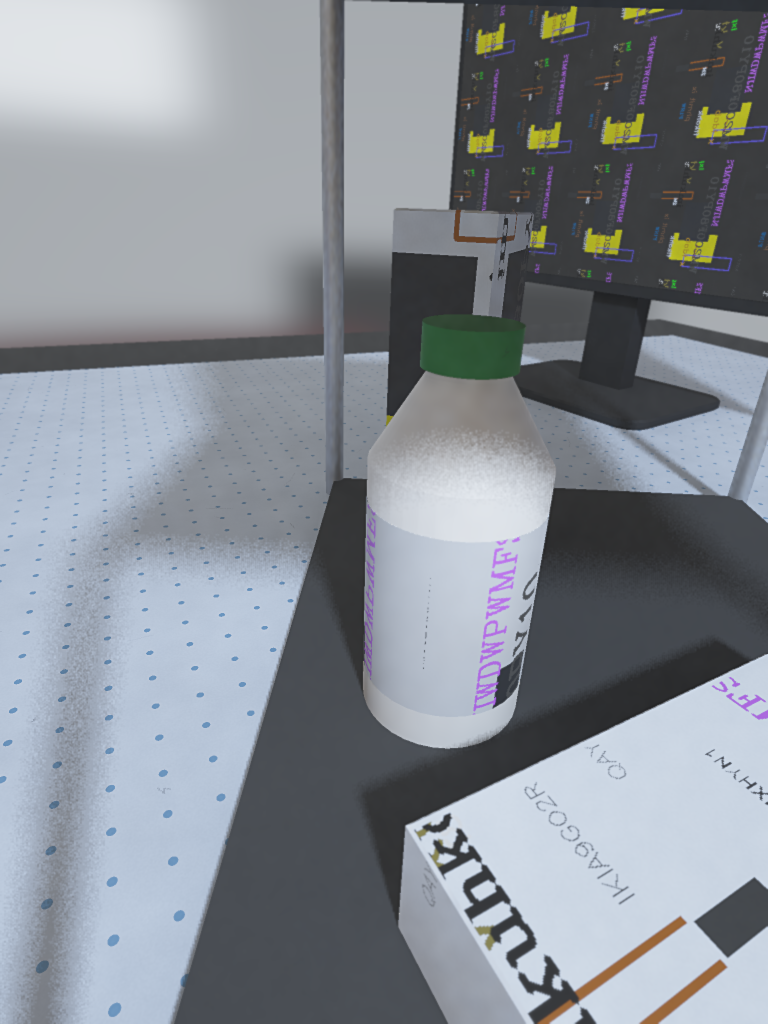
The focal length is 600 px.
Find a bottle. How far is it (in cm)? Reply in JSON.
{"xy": [454, 539], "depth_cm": 17.4}
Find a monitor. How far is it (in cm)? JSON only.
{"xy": [621, 177], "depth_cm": 59.3}
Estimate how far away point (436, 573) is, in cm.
18.1
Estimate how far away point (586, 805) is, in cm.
14.5
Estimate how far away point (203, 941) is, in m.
0.154
